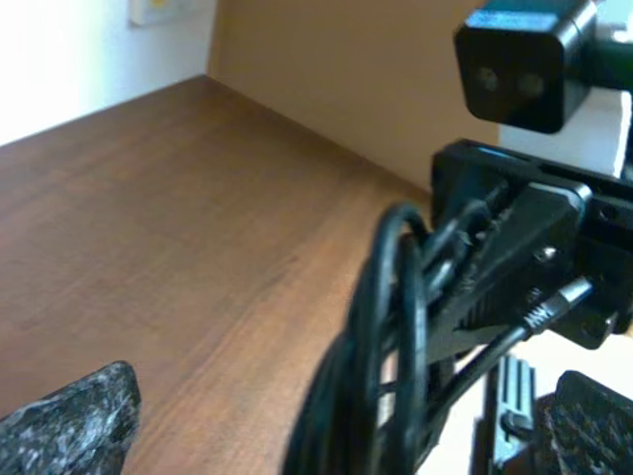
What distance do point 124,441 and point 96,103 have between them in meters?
0.767

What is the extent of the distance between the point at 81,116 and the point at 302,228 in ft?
1.313

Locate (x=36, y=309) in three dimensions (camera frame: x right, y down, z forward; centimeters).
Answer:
(-28.6, 7.4, 46.3)

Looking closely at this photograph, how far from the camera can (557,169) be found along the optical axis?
172 mm

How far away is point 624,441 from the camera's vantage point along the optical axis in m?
0.069

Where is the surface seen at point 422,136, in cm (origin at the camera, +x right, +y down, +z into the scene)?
(21.6, -20.5, 85.4)

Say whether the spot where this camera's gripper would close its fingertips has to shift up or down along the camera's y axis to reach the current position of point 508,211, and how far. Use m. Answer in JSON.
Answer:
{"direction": "up", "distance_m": 0.044}

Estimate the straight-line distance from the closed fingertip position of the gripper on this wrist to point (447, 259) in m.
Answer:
0.069

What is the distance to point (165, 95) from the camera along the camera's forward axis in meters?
0.849

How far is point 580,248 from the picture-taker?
0.562ft

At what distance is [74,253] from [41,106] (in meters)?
0.263

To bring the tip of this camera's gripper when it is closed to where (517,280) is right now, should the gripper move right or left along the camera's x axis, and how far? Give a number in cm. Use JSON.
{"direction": "right", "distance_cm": 7.3}

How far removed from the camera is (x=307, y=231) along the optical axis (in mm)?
683

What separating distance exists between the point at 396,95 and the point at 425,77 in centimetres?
6.6

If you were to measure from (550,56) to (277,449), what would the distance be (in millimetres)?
413

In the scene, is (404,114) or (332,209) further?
(404,114)

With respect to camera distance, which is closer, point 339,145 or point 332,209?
point 332,209

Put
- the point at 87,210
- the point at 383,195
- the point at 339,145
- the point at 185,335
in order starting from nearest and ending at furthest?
the point at 185,335 → the point at 87,210 → the point at 383,195 → the point at 339,145

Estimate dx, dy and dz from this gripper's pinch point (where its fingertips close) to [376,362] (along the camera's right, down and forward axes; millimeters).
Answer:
(6, -6, 1)

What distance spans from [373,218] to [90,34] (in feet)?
1.707

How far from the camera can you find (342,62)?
84.6cm

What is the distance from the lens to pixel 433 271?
0.459 ft

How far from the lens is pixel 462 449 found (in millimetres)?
484

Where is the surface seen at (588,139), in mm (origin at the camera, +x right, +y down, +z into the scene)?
(110, -40, 162)

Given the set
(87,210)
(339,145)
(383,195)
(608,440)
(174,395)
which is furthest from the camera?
(339,145)

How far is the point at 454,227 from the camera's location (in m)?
0.154
